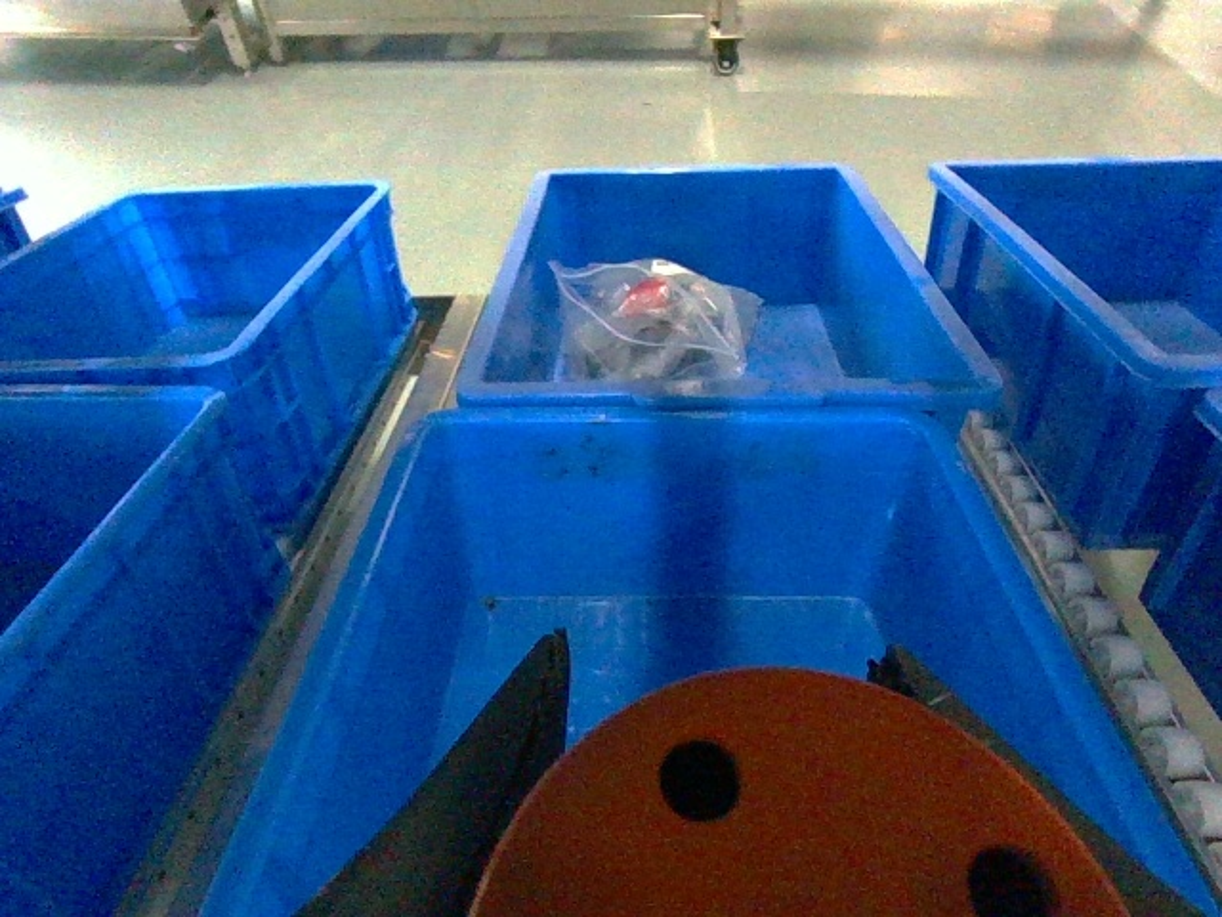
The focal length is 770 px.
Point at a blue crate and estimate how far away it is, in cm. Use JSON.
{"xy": [860, 329], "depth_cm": 74.4}
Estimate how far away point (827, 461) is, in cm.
48.1
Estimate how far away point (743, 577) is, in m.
0.540
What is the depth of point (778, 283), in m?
0.897
